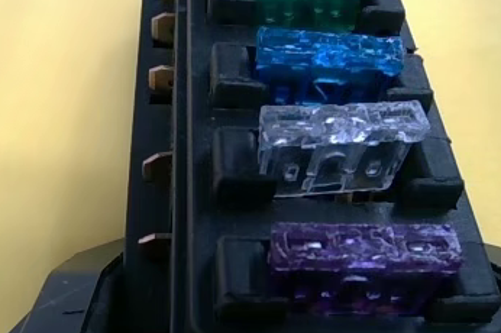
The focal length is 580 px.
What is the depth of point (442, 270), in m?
0.062
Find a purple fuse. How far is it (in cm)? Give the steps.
Position in the image: (333, 268)
Edges: (269, 268), (458, 270)
Apparent size = √((458 - 269)² + (270 - 268)²) = 189 px
Actual size ≈ 2.1 cm
Distance from the camera = focal length × actual size / apparent size = 580 × 2.1 / 189 = 6.4 cm
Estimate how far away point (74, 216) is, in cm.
10.5
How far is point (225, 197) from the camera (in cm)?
7.0
